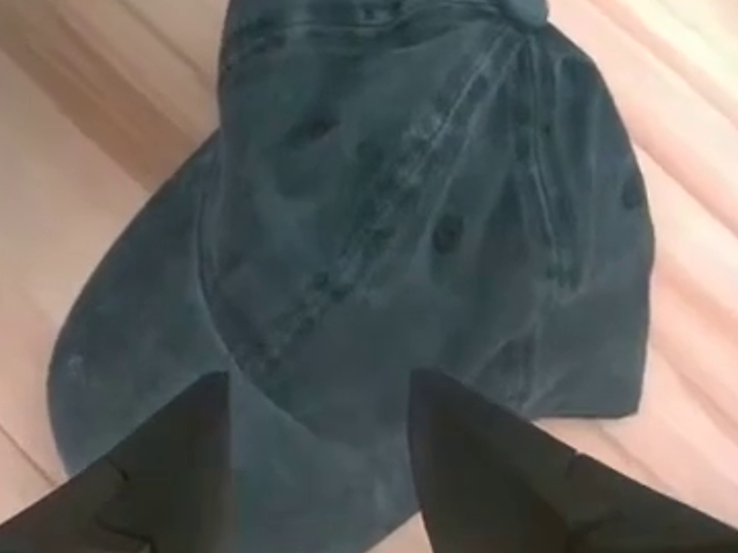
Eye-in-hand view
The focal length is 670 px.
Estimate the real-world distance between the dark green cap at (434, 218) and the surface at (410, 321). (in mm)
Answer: Estimated: 31 millimeters.
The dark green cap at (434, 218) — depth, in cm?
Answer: Roughly 19.6 centimeters from the viewpoint.
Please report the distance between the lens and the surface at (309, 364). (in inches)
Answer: Depth: 8.0 inches.
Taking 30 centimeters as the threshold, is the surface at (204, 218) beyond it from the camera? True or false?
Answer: false
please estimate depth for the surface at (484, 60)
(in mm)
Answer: Close to 202 millimeters.
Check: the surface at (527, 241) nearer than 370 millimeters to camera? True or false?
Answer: true
